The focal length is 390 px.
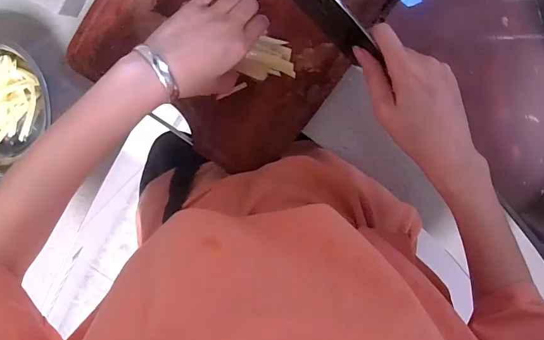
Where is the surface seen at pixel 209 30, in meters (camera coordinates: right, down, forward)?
(-0.047, -0.117, 0.309)

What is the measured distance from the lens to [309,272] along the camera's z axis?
239 millimetres

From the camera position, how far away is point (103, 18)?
368 mm

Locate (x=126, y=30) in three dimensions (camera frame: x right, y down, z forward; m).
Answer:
(-0.147, -0.154, 0.377)

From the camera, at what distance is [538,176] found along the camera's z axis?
2.107ft

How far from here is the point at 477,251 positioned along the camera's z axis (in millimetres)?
287

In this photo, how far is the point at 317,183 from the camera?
382 millimetres

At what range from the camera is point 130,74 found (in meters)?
0.27

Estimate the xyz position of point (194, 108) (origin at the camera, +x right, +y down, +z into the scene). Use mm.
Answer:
(-80, -66, 404)

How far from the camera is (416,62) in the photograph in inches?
10.36

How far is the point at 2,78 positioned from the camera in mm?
381

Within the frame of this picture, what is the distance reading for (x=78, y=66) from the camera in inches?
15.13
